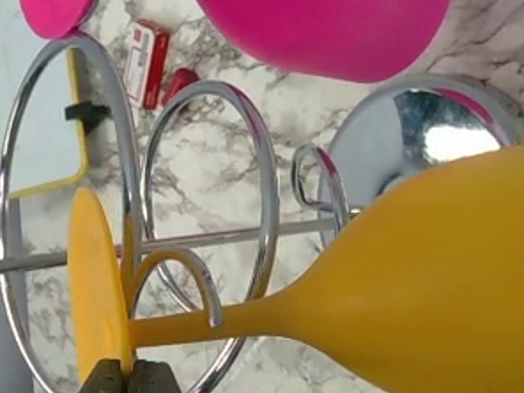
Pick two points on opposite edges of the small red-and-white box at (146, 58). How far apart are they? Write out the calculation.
True size: about 6.9 cm
Endpoints: (140, 104), (151, 22)
Apparent size = sqrt((151 - 140)^2 + (104 - 22)^2) = 83 px
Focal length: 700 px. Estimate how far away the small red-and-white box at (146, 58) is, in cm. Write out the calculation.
Distance = focal length * true size / apparent size = 700 * 6.9 / 83 = 58.2 cm
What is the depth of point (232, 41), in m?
0.30
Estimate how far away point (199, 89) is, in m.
0.27
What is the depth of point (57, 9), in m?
0.24
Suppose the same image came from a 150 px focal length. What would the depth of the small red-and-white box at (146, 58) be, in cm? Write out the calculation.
Distance = focal length * true size / apparent size = 150 * 6.9 / 83 = 12.5 cm
